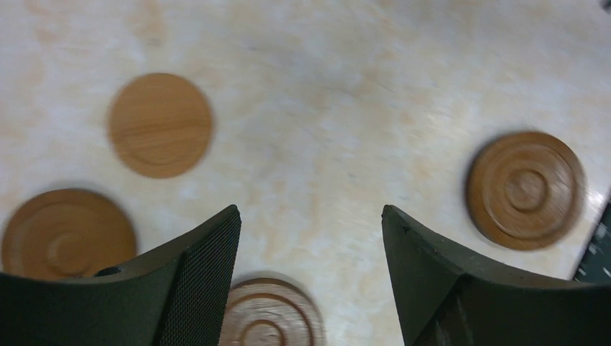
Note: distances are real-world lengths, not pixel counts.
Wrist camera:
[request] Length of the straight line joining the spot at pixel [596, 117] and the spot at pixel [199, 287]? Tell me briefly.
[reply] About 0.373 m apart.
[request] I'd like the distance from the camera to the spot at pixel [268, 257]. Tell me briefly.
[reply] About 0.278 m.
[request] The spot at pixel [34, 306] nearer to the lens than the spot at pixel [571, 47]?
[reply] Yes
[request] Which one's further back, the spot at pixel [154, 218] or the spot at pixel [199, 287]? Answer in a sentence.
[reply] I think the spot at pixel [154, 218].
